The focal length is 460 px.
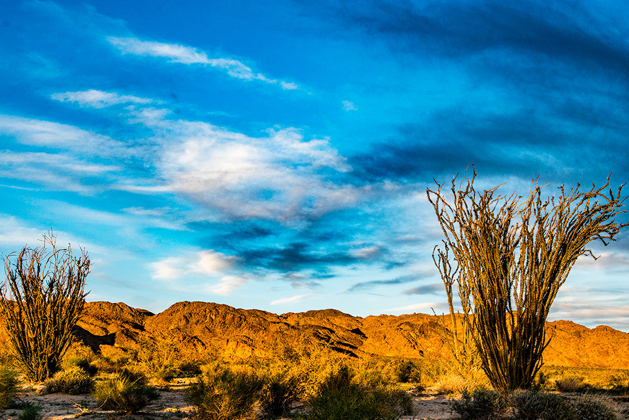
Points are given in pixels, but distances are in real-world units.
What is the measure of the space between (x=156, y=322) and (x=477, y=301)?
3637 cm

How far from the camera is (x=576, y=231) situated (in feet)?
36.2

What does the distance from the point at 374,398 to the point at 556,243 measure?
647 centimetres

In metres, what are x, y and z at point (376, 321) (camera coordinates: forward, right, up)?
(46.21, 6.25, -11.23)

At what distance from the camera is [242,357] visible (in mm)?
29831

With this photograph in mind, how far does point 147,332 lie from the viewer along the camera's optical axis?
3979cm

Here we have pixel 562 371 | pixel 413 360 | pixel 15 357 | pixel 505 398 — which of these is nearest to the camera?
pixel 505 398

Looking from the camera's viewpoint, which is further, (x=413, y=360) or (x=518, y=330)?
(x=413, y=360)

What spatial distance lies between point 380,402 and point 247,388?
4680 mm

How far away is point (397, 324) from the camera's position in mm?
43444

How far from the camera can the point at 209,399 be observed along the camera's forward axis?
10018mm

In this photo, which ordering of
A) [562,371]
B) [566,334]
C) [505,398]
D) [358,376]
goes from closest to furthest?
[505,398], [358,376], [562,371], [566,334]

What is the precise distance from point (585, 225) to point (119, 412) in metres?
12.0

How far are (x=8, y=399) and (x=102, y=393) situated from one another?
2.24m

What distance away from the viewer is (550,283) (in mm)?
11023

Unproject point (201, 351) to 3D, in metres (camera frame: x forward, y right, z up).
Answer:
(31.88, -7.85, -9.88)

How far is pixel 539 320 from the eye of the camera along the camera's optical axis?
36.1 ft

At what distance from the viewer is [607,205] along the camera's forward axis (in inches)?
432

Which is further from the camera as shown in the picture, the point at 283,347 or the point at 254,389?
the point at 283,347

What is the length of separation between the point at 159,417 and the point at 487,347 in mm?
8208

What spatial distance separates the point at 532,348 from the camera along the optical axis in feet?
36.3

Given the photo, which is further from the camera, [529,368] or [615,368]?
[615,368]

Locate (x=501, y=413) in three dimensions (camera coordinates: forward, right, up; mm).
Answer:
(10172, 4180, -4553)
